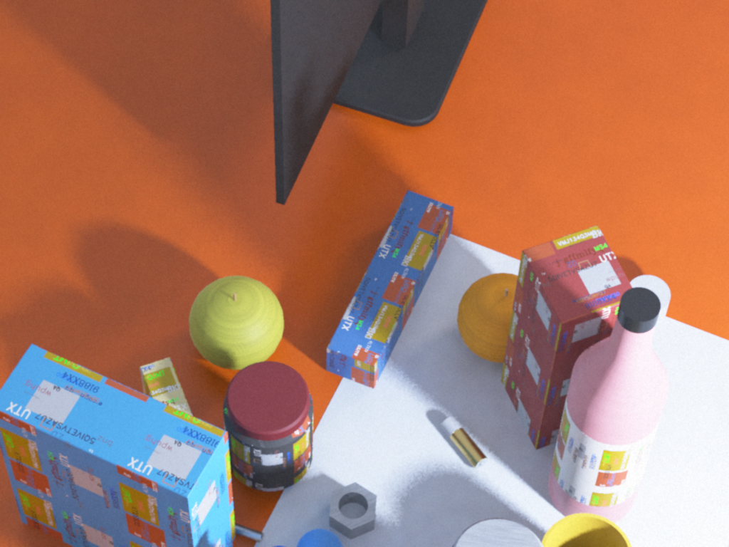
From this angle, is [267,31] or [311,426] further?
[267,31]

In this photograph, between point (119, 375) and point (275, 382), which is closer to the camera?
point (275, 382)

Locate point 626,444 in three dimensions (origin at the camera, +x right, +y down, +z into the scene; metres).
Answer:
(0.206, 0.134, 1.568)

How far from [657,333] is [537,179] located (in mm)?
197

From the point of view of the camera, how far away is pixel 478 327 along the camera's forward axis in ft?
5.678

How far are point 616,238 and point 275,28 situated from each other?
444mm

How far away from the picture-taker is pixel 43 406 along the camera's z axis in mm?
1515

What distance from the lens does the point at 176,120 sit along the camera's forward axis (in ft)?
6.290

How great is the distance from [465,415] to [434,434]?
0.033 metres

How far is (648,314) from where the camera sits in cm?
145.7

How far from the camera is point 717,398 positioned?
1.765 metres

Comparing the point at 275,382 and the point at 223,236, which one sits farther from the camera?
the point at 223,236

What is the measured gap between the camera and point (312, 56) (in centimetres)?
170.8

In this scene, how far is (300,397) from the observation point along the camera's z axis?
5.368 ft

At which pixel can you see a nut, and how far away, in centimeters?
[357, 497], 169.3 centimeters

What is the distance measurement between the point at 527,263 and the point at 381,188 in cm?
32.2

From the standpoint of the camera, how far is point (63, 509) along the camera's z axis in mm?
1617

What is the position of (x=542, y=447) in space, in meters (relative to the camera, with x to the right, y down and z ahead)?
(0.155, 0.151, 1.734)
